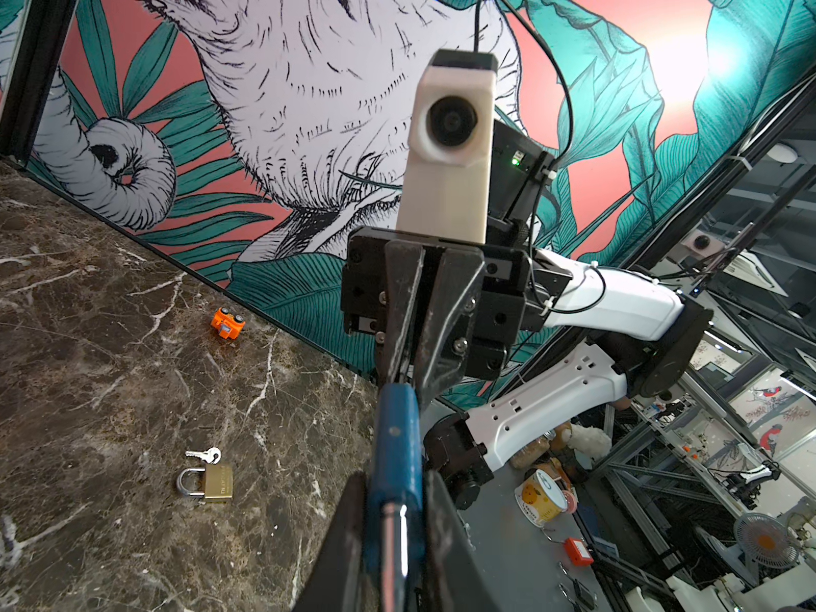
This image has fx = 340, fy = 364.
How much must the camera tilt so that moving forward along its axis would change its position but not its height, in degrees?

Around 18 degrees

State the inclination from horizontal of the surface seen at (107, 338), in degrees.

Around 0 degrees

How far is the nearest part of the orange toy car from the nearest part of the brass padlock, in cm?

Around 19.1 cm

